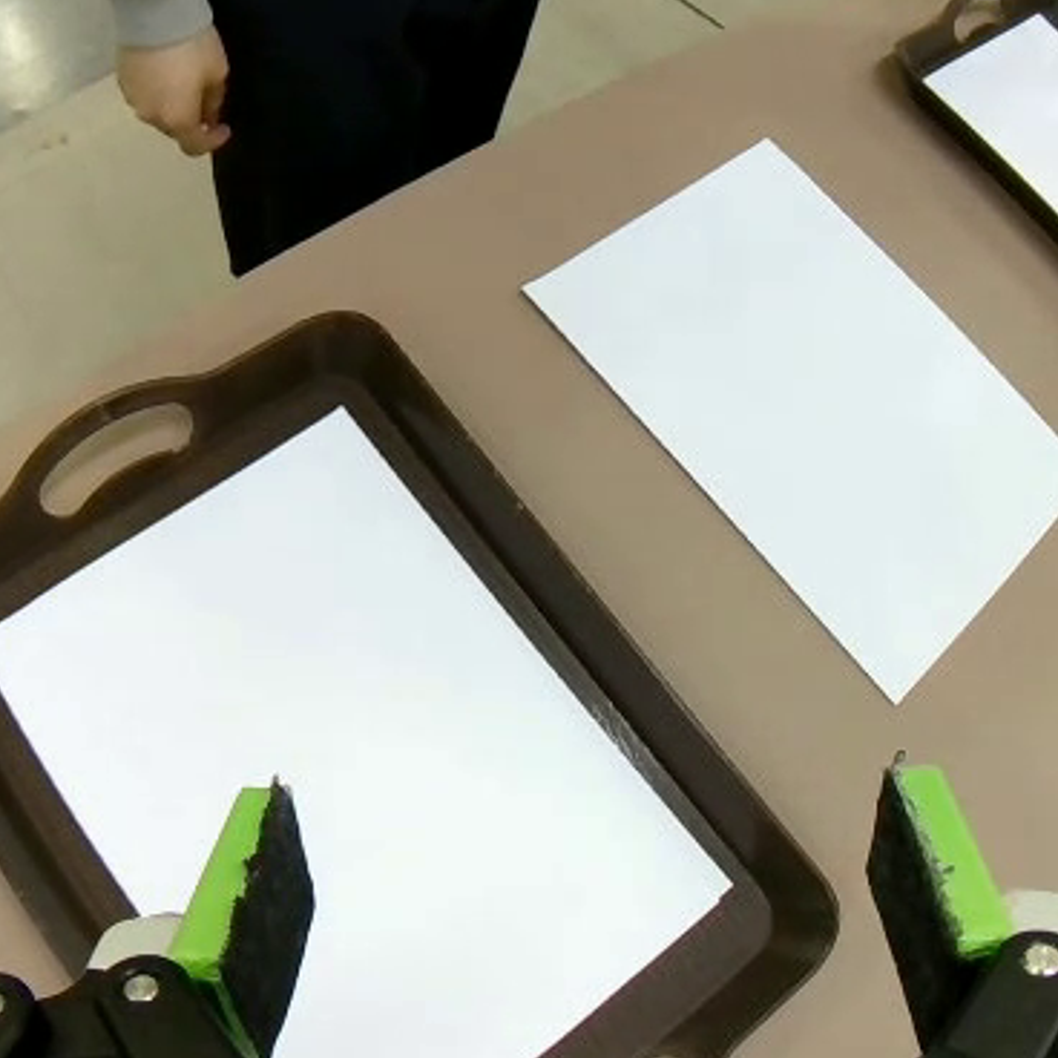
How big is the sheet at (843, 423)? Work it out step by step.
Real size ≈ 29.2 cm
Endpoints: (653, 214), (995, 591)
Apparent size = √((995 − 653)² + (591 − 214)²) = 509 px
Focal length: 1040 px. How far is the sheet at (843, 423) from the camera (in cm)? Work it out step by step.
Depth = focal length × real size / apparent size = 1040 × 29.2 / 509 = 59.7 cm
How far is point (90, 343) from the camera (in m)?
1.433
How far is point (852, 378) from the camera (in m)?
0.578
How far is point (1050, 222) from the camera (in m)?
0.636
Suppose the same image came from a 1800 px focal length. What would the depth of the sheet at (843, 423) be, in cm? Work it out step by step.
Depth = focal length × real size / apparent size = 1800 × 29.2 / 509 = 103.3 cm
